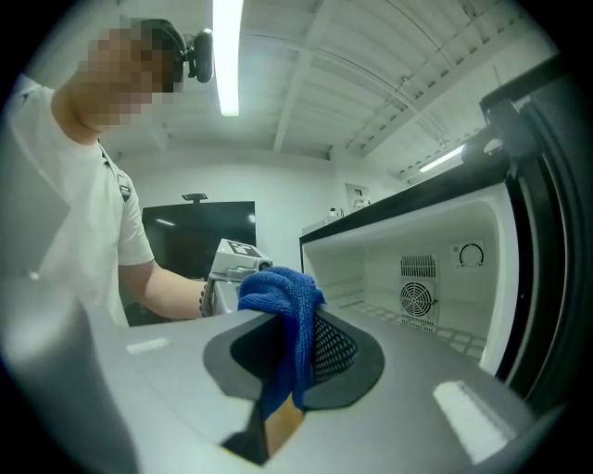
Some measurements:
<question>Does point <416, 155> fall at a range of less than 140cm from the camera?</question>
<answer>No</answer>
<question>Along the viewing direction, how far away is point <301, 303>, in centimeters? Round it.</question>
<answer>8</answer>
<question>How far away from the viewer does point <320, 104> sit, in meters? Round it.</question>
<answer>1.37</answer>
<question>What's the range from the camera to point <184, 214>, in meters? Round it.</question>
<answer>1.18</answer>
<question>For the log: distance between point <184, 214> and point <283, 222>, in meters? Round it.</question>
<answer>1.16</answer>
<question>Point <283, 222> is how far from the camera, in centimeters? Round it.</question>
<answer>185</answer>
